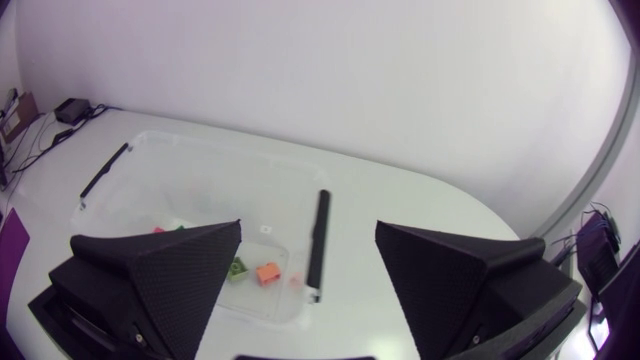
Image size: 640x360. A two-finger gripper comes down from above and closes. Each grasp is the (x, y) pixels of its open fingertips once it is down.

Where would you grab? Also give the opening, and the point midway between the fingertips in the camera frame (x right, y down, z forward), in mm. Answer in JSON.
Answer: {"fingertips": [[290, 258], [331, 271]], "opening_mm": 41, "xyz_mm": [0, 92, 204]}

